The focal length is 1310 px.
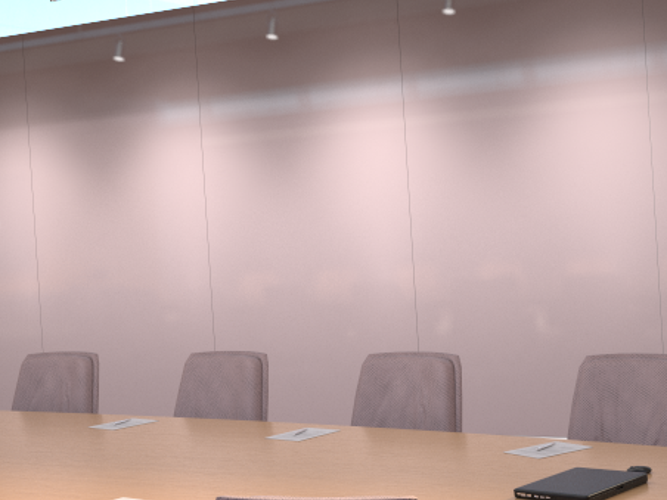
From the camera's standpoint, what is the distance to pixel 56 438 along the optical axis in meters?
4.99

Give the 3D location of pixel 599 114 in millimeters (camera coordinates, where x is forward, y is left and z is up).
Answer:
(7623, -1555, 792)

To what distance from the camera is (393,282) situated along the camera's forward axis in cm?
834

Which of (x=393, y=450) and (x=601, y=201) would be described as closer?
(x=393, y=450)

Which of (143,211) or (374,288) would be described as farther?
(143,211)

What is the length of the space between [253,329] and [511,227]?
6.55ft

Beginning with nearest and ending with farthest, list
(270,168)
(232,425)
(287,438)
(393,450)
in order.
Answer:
(393,450) → (287,438) → (232,425) → (270,168)

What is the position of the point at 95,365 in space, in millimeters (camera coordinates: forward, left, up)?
(6215, 1130, -545)

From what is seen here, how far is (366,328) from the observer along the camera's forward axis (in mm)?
8451

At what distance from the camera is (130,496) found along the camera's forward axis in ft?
12.5

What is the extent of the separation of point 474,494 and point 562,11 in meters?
4.74

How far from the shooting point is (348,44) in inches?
331

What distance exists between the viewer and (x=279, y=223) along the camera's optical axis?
873 centimetres

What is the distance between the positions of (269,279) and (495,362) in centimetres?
169

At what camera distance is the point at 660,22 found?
7.42 metres

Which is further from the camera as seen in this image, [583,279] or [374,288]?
[374,288]

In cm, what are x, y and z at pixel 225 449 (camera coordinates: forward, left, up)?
(452, 37, -69)

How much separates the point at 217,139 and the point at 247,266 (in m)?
0.89

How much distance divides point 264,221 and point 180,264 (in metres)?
0.76

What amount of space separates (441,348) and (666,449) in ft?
13.7

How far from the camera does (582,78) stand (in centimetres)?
766

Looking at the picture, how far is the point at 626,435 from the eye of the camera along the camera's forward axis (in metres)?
4.72

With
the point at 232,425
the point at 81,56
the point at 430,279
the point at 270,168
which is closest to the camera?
the point at 232,425
